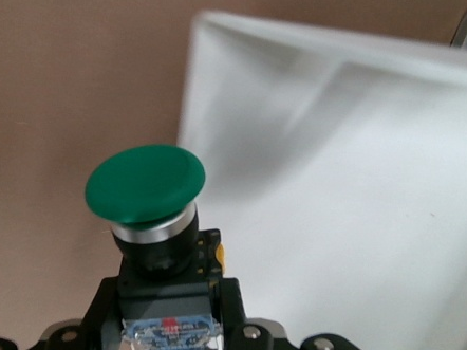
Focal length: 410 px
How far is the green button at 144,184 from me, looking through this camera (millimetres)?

135 millimetres

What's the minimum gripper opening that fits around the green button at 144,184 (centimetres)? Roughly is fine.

4 centimetres

